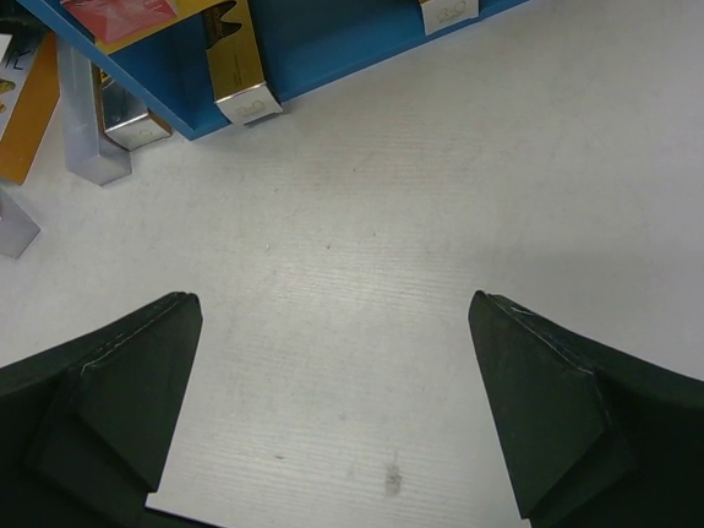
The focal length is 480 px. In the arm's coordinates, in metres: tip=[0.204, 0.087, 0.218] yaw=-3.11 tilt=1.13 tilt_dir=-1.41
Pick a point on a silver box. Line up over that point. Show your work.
Silver box: pixel (97, 159)
Going straight down, the gripper lands at: (406, 329)
Offset right in the image ≈ -0.266 m
Offset up in the image ≈ 0.148 m
Image right, in the arm's axes = (cos(yaw), sin(yaw)) = (cos(-3.11), sin(-3.11)) = (-1.000, -0.032)
Image up, in the arm's axes = (-sin(yaw), cos(yaw)) = (0.032, -1.000)
Move = offset right × image right + offset up × image up = -0.266 × (-1.000, -0.032) + 0.148 × (0.032, -1.000) = (0.271, -0.139) m
Goal = tip + move = (0.204, 0.087) + (0.271, -0.139) = (0.475, -0.052) m
Length of the move = √(0.271² + (-0.139)²) = 0.305 m
Lined up before moving (within 0.02 m)? 0.305 ≥ 0.02, so no
